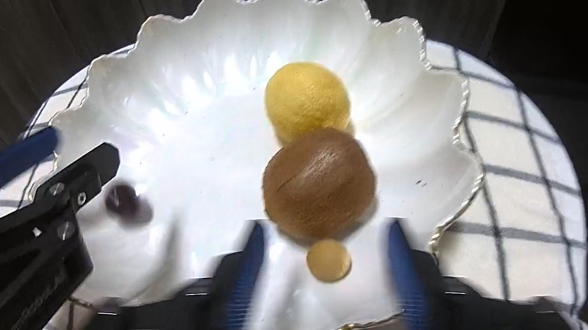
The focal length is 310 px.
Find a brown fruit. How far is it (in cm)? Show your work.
Position in the image: (319, 180)
Edges: (290, 143), (344, 229)
Size in pixels = √((344 − 290)² + (229 − 143)²) = 102 px
Real size ≈ 5.4 cm
Distance = focal length × real size / size in pixels = 310 × 5.4 / 102 = 16.4 cm
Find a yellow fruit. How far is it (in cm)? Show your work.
Position in the image: (305, 98)
Edges: (265, 108), (345, 90)
Size in pixels = √((345 − 265)² + (108 − 90)²) = 82 px
Real size ≈ 5.3 cm
Distance = focal length × real size / size in pixels = 310 × 5.3 / 82 = 20.0 cm
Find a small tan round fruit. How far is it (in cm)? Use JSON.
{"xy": [327, 259], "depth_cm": 15.6}
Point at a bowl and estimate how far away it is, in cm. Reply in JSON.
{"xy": [181, 103], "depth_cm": 25.2}
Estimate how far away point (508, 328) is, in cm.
5.4
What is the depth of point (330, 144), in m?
0.16
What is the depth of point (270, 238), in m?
0.18
